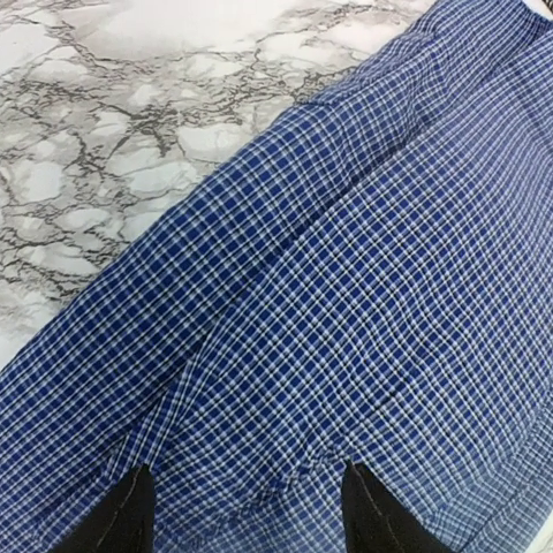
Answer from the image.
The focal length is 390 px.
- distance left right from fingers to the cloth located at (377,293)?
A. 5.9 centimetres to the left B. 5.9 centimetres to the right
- B
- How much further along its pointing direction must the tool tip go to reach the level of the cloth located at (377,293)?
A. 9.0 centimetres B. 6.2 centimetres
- A
